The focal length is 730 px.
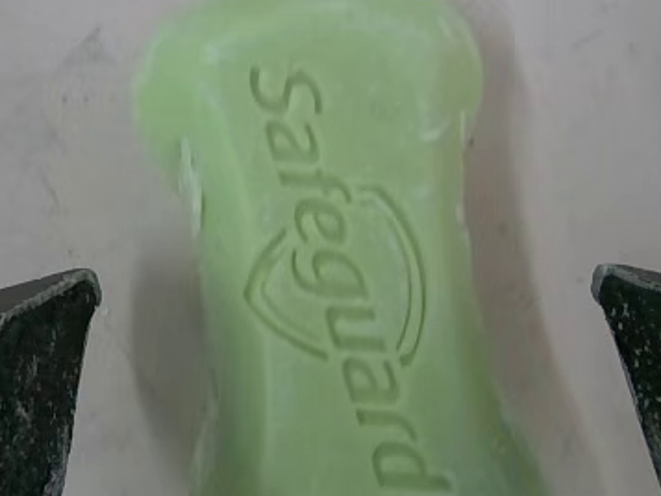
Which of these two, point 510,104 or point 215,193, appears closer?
point 215,193

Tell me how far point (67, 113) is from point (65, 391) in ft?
0.164

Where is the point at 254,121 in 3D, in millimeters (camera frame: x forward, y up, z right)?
(91, 16, -10)

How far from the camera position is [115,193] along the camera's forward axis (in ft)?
0.377

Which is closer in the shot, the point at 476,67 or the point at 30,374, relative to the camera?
the point at 30,374

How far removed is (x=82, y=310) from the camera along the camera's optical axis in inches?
3.79

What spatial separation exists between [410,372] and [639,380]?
1.27 inches

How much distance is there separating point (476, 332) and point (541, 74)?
56 mm

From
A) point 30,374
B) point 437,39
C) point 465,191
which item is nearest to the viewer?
point 30,374

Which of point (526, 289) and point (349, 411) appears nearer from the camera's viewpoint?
point (349, 411)

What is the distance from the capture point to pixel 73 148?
115mm

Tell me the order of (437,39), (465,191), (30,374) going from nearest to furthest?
(30,374) → (437,39) → (465,191)

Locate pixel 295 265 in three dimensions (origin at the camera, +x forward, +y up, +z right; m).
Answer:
(0.088, -0.002, -0.004)

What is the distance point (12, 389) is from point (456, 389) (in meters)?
0.050

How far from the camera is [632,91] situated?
0.421ft

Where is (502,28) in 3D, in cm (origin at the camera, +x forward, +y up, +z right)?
(12.7, 3.8, 3.0)

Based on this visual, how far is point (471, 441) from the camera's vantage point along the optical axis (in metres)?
0.087

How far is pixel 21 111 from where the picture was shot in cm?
11.5

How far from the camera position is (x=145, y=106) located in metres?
0.100

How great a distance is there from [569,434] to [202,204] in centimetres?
6.6

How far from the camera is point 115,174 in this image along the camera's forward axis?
115mm

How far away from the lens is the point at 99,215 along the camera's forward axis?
0.374ft
